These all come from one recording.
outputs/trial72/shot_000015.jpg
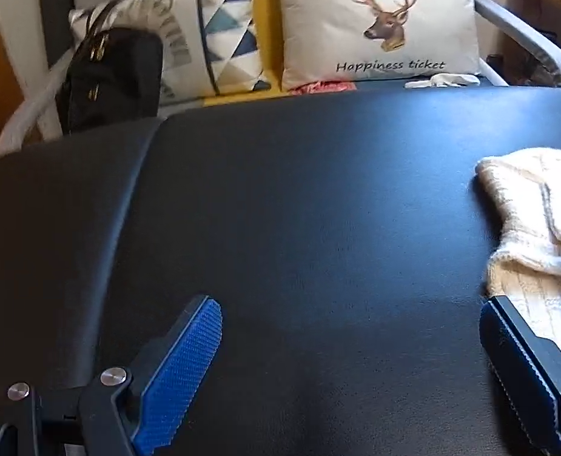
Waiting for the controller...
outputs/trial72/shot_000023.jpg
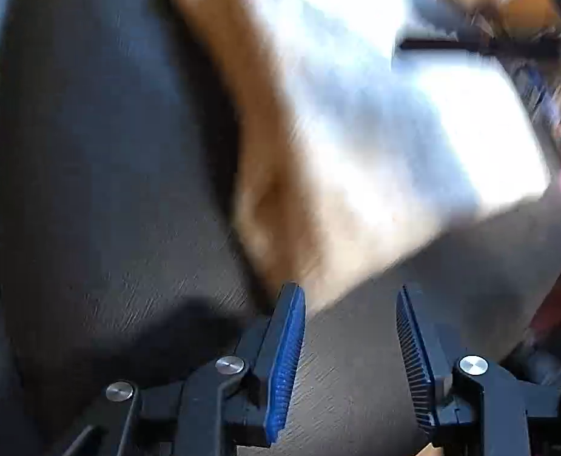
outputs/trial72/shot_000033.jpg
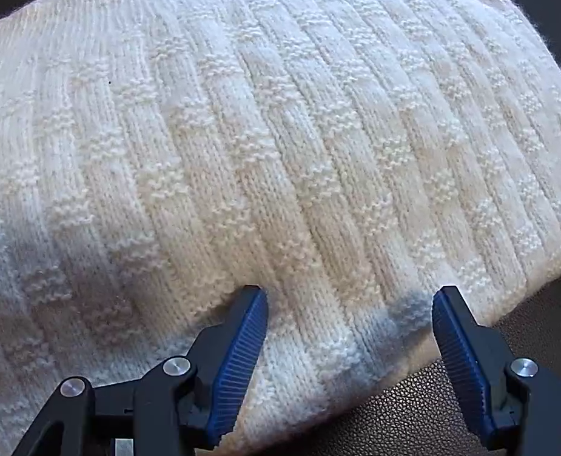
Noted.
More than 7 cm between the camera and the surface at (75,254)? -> Yes
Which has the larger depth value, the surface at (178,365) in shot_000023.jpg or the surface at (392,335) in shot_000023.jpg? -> surface at (392,335) in shot_000023.jpg
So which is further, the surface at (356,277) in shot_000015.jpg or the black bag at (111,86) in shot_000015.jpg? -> black bag at (111,86) in shot_000015.jpg
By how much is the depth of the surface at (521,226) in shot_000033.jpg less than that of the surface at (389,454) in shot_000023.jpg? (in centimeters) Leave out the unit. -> 3.1
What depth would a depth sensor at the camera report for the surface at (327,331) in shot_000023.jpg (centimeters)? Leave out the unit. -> 17.8
